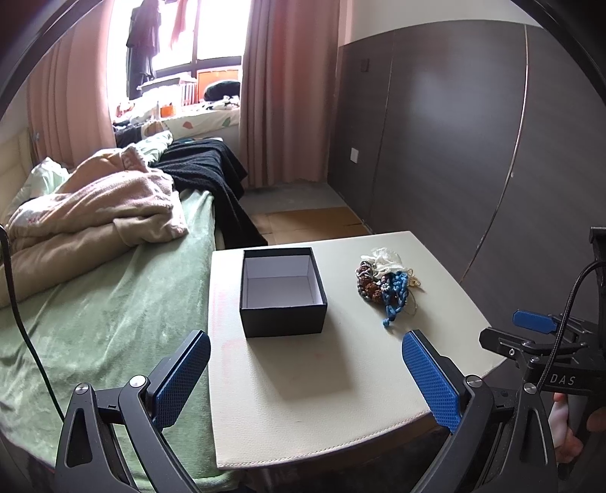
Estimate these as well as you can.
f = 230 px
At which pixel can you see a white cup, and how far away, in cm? Not visible
How far is it from the surface at [181, 357] over to the dark panelled wall near [473, 132]? 88.3cm
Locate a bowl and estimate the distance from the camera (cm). Not in the image
Tell me the distance between the open black box near [282, 290] and the surface at [403, 105]. 99.7cm
Tell me which of the surface at [357, 442] and the green sheet near [106, 303] sits nearer to the lens. The surface at [357, 442]
The surface at [428, 105] is it farther from camera than the surface at [355, 342]? Yes
Give a pixel on the cream table, and its distance along the optical axis in cm. [322, 379], 24.7cm
